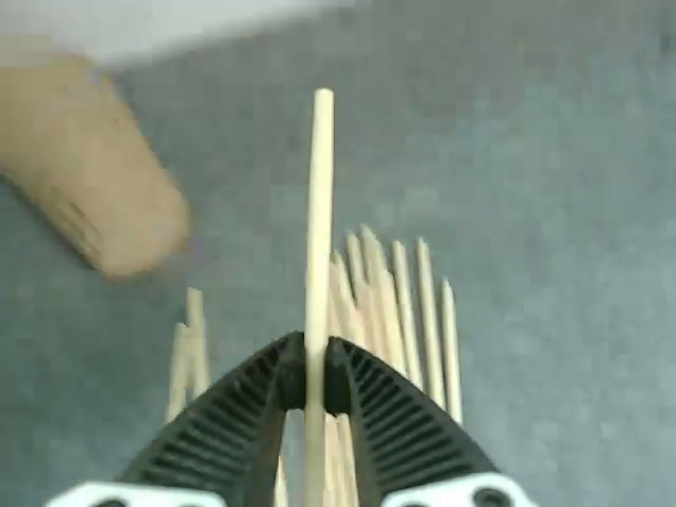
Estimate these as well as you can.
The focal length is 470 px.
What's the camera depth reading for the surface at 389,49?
Roughly 31.9cm.
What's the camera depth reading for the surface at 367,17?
Roughly 32.8cm.
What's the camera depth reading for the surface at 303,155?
Roughly 29.4cm.
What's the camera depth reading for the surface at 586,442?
Roughly 24.0cm.
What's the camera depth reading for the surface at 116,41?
Roughly 28.5cm.
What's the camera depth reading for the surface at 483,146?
Roughly 29.7cm.
